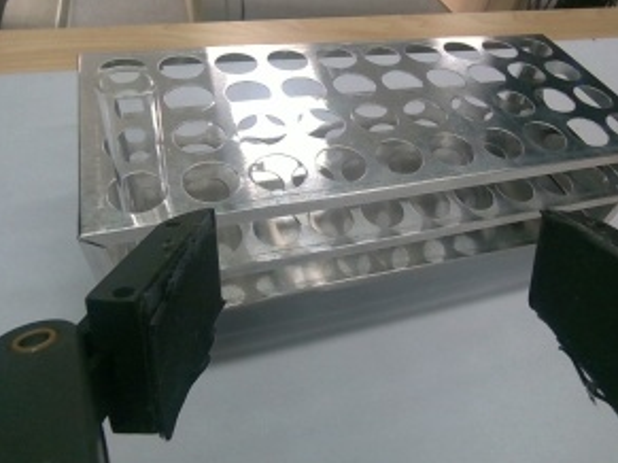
Work out how far the perforated silver metal rack at pixel (357, 158) is from the camera's viewpoint. [cm] No need to be exact.
=> 17 cm
How far does the camera sit from the spot at (402, 224)? [cm] No need to be exact.
=> 19 cm
distance camera the spot at (315, 427)
[cm] No need to be exact.
=> 18 cm
Quick one: depth of the spot at (232, 398)? [cm] No need to be exact.
=> 18 cm
How far away from the viewer does the spot at (508, 122) sit? [cm] No need to be exact.
=> 19 cm
Say the depth of the spot at (230, 170). [cm] No need to be exact.
=> 16 cm
